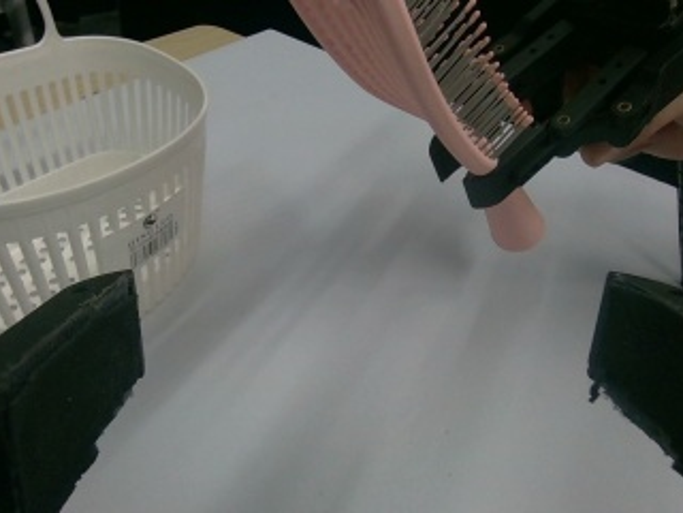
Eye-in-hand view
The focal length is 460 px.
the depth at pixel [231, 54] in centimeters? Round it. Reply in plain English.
Around 51 cm.
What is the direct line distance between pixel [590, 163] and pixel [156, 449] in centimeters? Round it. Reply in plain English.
~23 cm
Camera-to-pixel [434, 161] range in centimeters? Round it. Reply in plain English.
Roughly 23 cm from the viewpoint.
